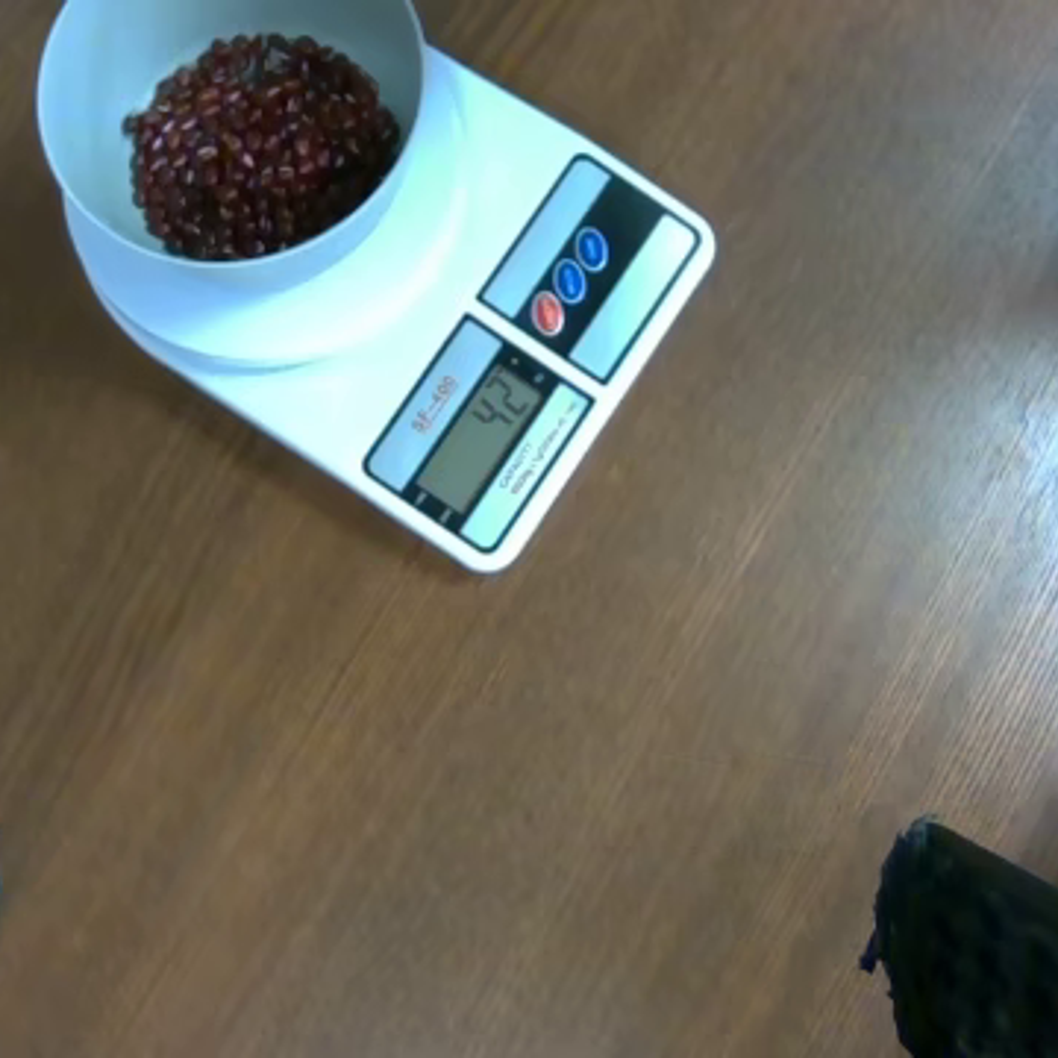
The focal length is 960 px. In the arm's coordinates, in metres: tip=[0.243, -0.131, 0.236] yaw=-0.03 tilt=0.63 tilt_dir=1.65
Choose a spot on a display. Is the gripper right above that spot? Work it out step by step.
Display: pixel (504, 401)
Going straight down, the gripper lands at: (502, 741)
Gap right in the picture: about 0.000 m
Gap up in the picture: about 0.119 m
Picture right, in the arm's axes = (cos(yaw), sin(yaw)) = (cos(-0.03), sin(-0.03)) = (1.000, -0.030)
Picture up, in the arm's axes = (-sin(yaw), cos(yaw)) = (0.030, 1.000)
Move = gap right * picture right + gap up * picture up = 0.000 * (1.000, -0.030) + 0.119 * (0.030, 1.000) = (0.004, 0.119) m
New position = tip + move = (0.243, -0.131) + (0.004, 0.119) = (0.247, -0.012) m
Distance to move = sqrt(0.004^2 + 0.119^2) = 0.119 m
Lined up (within 0.02 m)? 0.119 >= 0.02, so no
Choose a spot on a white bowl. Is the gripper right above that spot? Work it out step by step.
White bowl: pixel (92, 72)
Going straight down, the gripper lands at: (502, 741)
Gap right in the picture: about -0.132 m
Gap up in the picture: about 0.214 m
Picture right, in the arm's axes = (cos(yaw), sin(yaw)) = (cos(-0.03), sin(-0.03)) = (1.000, -0.030)
Picture up, in the arm's axes = (-sin(yaw), cos(yaw)) = (0.030, 1.000)
Move = gap right * picture right + gap up * picture up = -0.132 * (1.000, -0.030) + 0.214 * (0.030, 1.000) = (-0.126, 0.218) m
New position = tip + move = (0.243, -0.131) + (-0.126, 0.218) = (0.117, 0.087) m
Distance to move = sqrt((-0.126)^2 + 0.218^2) = 0.252 m
Lined up (within 0.02 m)? 0.252 >= 0.02, so no
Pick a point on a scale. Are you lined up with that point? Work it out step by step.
Scale: pixel (459, 348)
Going straight down, the gripper lands at: (502, 741)
Gap right in the picture: about -0.015 m
Gap up in the picture: about 0.138 m
Picture right, in the arm's axes = (cos(yaw), sin(yaw)) = (cos(-0.03), sin(-0.03)) = (1.000, -0.030)
Picture up, in the arm's axes = (-sin(yaw), cos(yaw)) = (0.030, 1.000)
Move = gap right * picture right + gap up * picture up = -0.015 * (1.000, -0.030) + 0.138 * (0.030, 1.000) = (-0.011, 0.138) m
New position = tip + move = (0.243, -0.131) + (-0.011, 0.138) = (0.232, 0.007) m
Distance to move = sqrt((-0.011)^2 + 0.138^2) = 0.138 m
Lined up (within 0.02 m)? 0.138 >= 0.02, so no
